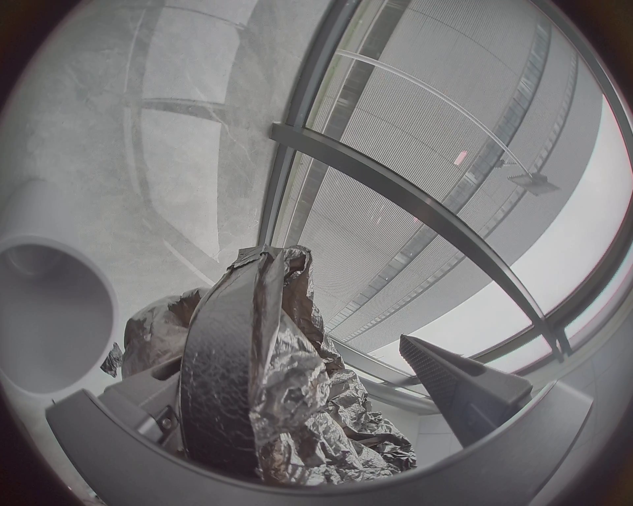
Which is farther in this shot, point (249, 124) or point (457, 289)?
point (457, 289)

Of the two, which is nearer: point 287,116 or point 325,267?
point 287,116

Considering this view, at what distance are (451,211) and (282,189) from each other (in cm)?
77.1

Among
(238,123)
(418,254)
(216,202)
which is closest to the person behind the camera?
(238,123)

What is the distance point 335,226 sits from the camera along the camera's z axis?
32.93 inches

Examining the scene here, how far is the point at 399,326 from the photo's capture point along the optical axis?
1040 mm

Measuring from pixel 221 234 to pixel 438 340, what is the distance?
148.0 centimetres

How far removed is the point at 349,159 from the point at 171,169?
0.52 meters

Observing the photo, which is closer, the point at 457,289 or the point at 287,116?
the point at 287,116

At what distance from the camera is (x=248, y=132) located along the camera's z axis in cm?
45.5

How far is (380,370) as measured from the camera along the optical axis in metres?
1.40

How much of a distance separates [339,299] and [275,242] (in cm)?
56.6

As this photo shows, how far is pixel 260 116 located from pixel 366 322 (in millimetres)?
1292

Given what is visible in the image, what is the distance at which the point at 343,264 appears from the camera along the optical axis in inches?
37.40

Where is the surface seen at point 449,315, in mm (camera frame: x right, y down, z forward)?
(802, 369, 827)

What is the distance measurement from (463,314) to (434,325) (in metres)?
0.20

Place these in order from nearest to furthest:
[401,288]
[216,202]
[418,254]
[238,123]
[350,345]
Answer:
[238,123] → [216,202] → [418,254] → [401,288] → [350,345]

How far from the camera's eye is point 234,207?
631 millimetres

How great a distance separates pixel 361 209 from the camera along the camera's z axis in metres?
0.73

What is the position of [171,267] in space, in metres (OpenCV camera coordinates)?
(-0.481, 0.044, 0.463)

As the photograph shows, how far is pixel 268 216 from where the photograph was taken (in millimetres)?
873

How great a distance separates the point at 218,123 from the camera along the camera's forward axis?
0.34m

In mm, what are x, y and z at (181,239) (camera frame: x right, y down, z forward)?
(-429, -46, 459)
